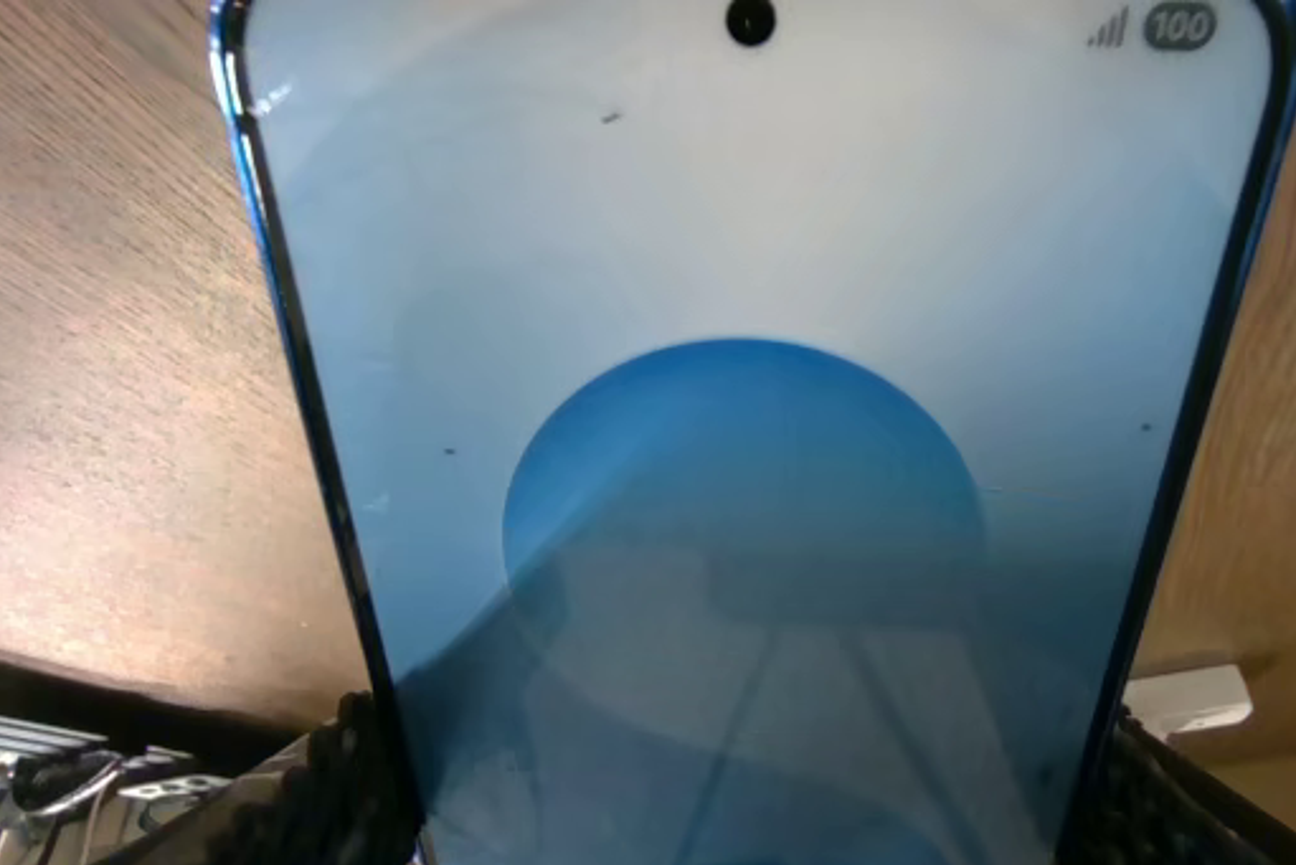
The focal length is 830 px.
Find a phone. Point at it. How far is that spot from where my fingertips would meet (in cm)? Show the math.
Where the fingertips would meet: at (751, 750), depth ≈ 9.5 cm
Phone: at (754, 275), depth ≈ 6.2 cm
Ahead = object depth − fingertip depth = 6.2 − 9.5 = -3.3 cm
Right of the fingertips ≈ 0.1 cm
Down from the fingertips ≈ -4.7 cm
Distance = √(ahead² + right² + down²) = √((-3.3)² + 0.1² + (-4.7)²) = 5.7 cm
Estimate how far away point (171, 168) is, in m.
0.154
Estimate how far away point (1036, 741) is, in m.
0.083
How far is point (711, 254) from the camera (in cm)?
6.1
